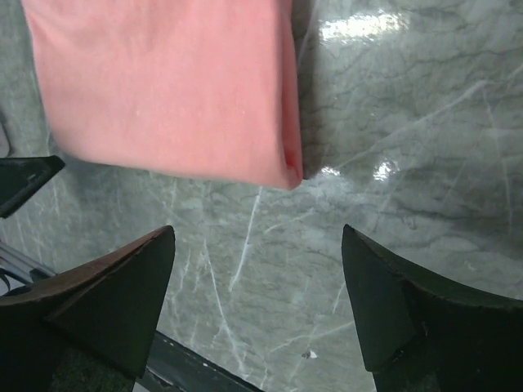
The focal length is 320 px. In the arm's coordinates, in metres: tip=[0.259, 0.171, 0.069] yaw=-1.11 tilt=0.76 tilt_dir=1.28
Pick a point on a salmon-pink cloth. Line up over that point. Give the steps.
Salmon-pink cloth: pixel (178, 87)
Going straight down, the gripper lands at: (315, 195)
Gap right in the image ~ -0.082 m
Gap up in the image ~ 0.061 m
Image right, in the arm's axes = (cos(yaw), sin(yaw)) = (cos(-1.11), sin(-1.11)) = (0.445, -0.896)
Image up, in the arm's axes = (-sin(yaw), cos(yaw)) = (0.896, 0.445)
Move = gap right * image right + gap up * image up = -0.082 * (0.445, -0.896) + 0.061 * (0.896, 0.445) = (0.018, 0.101) m
New position = tip + move = (0.259, 0.171) + (0.018, 0.101) = (0.277, 0.272) m
Distance to move = sqrt(0.018**2 + 0.101**2) = 0.103 m
Lined up to begin with (within 0.02 m)? 0.103 >= 0.02, so no
